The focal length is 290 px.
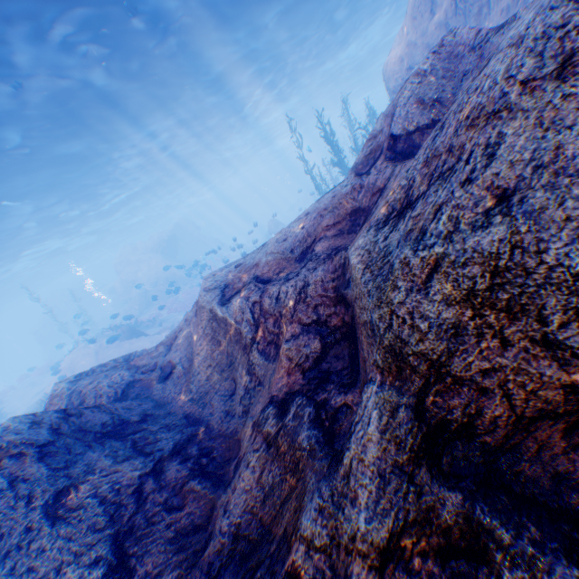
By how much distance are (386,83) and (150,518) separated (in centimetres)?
1417

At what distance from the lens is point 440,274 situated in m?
1.74

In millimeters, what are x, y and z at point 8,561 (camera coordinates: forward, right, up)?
(2648, -2570, -2487)

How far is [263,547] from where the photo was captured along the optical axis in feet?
7.25

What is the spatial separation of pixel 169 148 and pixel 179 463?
26.0 meters

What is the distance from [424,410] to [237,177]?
208ft

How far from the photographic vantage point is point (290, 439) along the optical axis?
264 cm

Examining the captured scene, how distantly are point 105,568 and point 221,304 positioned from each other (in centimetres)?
308

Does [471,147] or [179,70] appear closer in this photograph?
[471,147]

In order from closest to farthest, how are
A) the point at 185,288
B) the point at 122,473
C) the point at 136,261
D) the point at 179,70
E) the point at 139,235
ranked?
the point at 122,473, the point at 179,70, the point at 185,288, the point at 136,261, the point at 139,235

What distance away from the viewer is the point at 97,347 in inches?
782

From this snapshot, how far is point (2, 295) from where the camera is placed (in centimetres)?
4078

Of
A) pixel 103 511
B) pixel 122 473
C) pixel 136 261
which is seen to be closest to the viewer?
pixel 103 511

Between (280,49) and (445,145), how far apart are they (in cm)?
2171

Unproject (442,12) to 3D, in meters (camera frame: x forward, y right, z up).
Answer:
(9.08, 4.81, 8.70)

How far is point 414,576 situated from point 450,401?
36.8 inches

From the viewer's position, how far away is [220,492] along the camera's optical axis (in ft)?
9.98

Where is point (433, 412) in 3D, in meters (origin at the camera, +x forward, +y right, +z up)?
(1.82, 0.91, -0.77)

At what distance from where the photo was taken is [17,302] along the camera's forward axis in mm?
53781

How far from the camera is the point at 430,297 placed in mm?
1758

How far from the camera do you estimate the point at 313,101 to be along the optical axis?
3553cm

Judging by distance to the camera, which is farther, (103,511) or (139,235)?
(139,235)

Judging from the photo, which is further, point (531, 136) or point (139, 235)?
point (139, 235)
